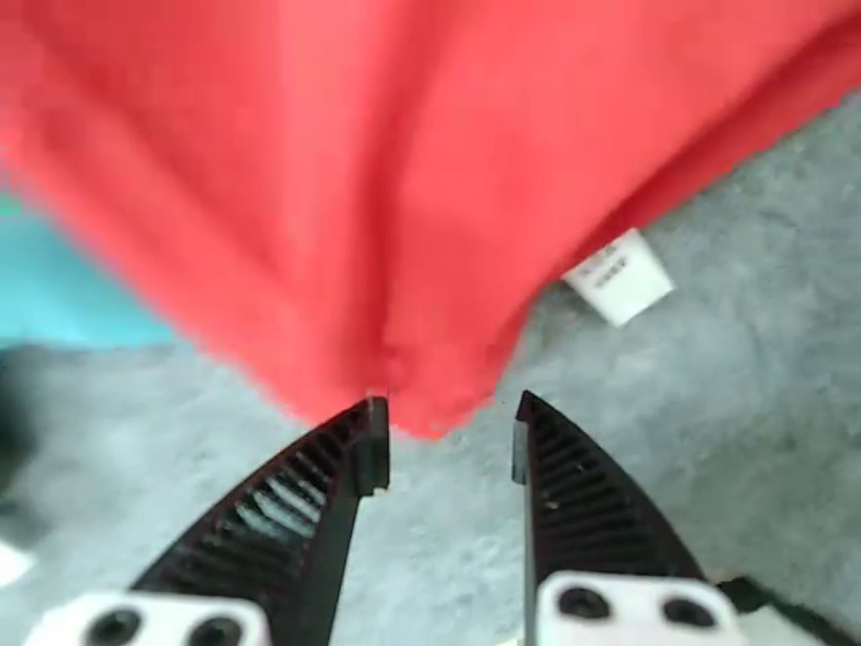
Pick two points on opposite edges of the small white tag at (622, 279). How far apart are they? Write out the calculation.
Actual size ~ 1.7 cm
Edge pixels: (588, 303), (656, 257)
Apparent size = sqrt((656 - 588)**2 + (303 - 257)**2) = 82 px
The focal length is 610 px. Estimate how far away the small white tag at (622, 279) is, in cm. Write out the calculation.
Distance = focal length * actual size / apparent size = 610 * 1.7 / 82 = 12.6 cm
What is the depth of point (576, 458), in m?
0.104
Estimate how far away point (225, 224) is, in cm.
11.7
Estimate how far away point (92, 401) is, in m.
0.152
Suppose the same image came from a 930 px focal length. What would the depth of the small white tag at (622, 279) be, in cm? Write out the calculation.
Distance = focal length * actual size / apparent size = 930 * 1.7 / 82 = 19.3 cm
